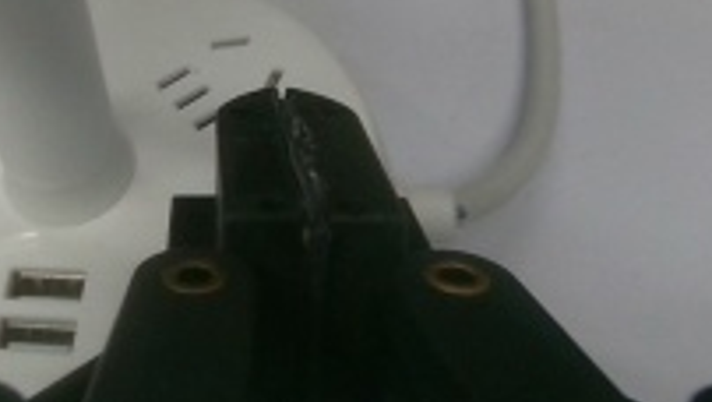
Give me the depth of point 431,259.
about 7.9 centimeters
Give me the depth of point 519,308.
about 7.3 centimeters
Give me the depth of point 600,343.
about 16.3 centimeters
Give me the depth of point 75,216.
about 12.8 centimeters
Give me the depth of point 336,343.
about 8.0 centimeters
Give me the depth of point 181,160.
about 13.8 centimeters
